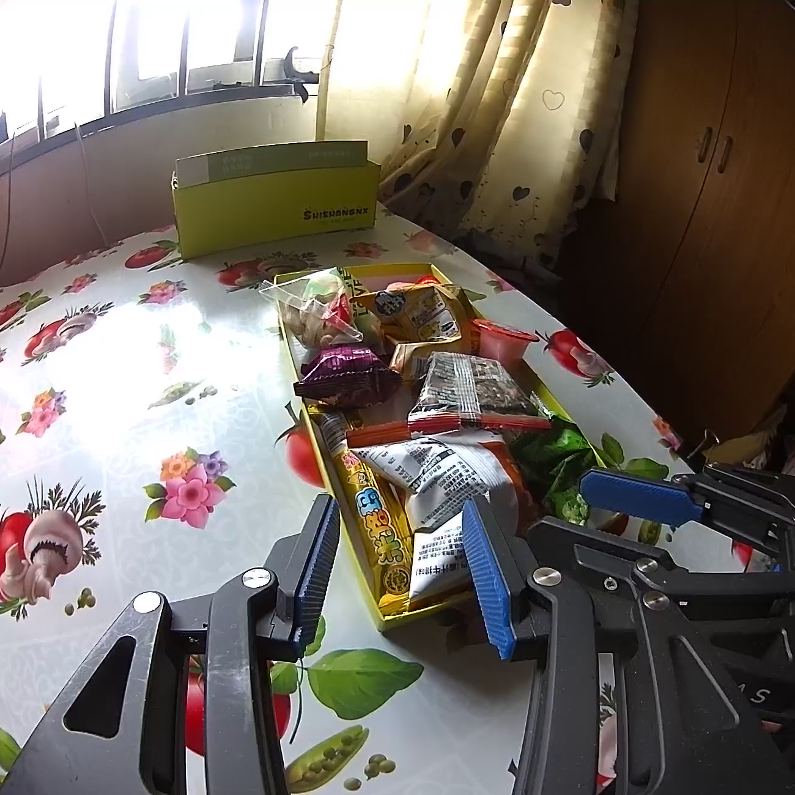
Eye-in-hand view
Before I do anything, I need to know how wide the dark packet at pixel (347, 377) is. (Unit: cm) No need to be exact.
4 centimetres.
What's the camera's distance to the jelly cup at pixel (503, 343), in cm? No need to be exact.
24 centimetres.
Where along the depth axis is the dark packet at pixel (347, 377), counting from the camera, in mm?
211 millimetres.
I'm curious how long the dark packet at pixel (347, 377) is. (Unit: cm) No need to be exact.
6 centimetres.
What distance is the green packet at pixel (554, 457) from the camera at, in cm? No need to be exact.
18 centimetres.
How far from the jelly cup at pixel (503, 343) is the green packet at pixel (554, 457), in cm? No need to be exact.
9 centimetres.
